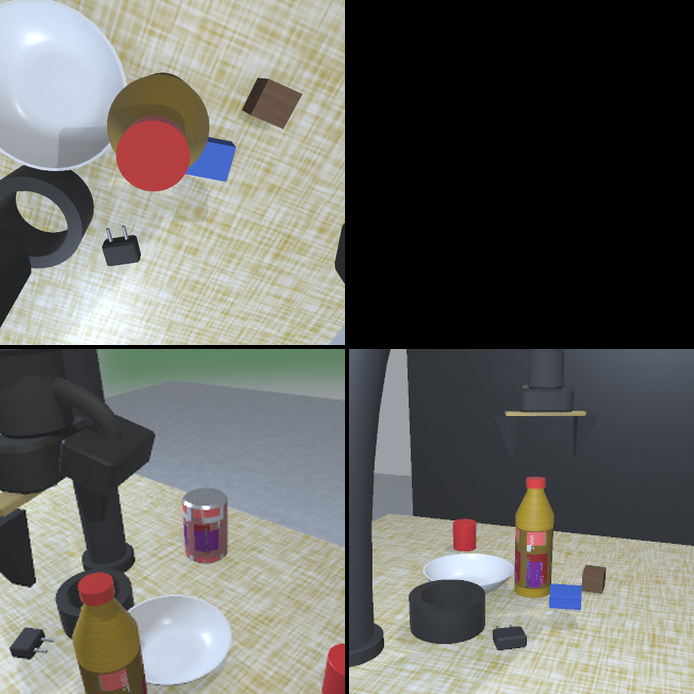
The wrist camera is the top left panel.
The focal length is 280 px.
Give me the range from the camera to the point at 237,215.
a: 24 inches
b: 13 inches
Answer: b: 13 inches
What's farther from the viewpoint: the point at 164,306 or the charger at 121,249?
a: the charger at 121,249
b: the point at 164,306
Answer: b: the point at 164,306
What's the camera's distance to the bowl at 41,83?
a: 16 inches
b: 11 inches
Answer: b: 11 inches
